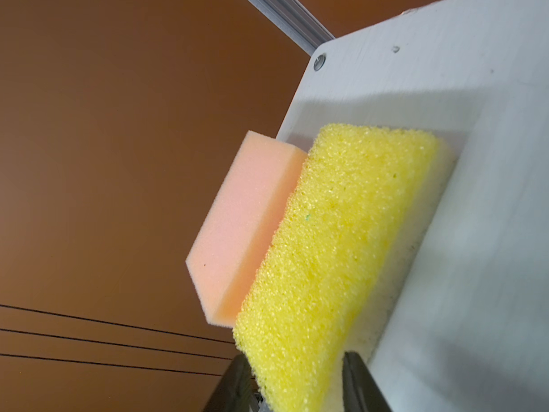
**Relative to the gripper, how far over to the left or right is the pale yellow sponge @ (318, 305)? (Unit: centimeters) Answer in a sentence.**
For the fingers to line up with the pale yellow sponge @ (318, 305), the hand should shift 1.1 centimeters to the right.

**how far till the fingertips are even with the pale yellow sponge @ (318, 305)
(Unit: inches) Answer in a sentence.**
Ignoring sideways offset, the pale yellow sponge @ (318, 305) is ahead of the fingertips along the gripper's pointing direction by 1.1 inches.

